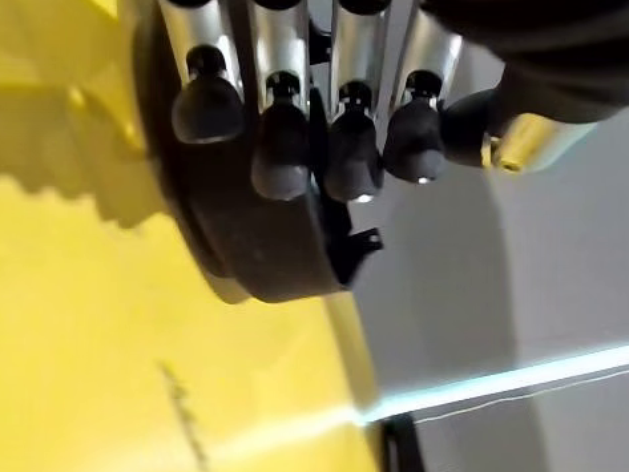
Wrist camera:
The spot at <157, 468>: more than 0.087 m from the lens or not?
yes
